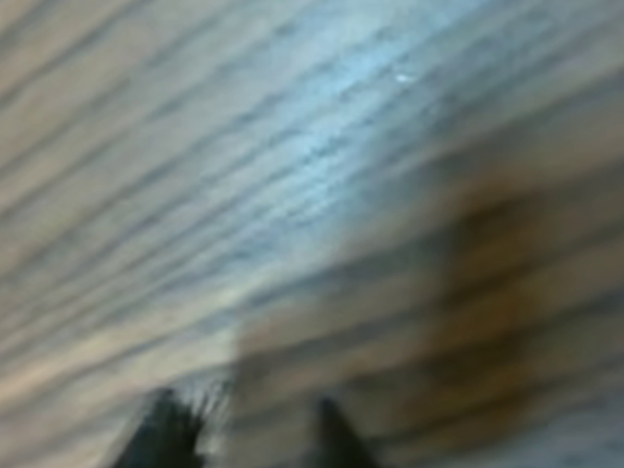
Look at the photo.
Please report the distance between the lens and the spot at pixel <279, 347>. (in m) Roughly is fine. Roughly 0.12 meters
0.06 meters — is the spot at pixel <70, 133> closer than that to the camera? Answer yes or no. No
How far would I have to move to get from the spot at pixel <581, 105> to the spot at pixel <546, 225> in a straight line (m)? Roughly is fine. Roughly 0.02 meters
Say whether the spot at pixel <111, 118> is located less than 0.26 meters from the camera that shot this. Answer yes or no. Yes
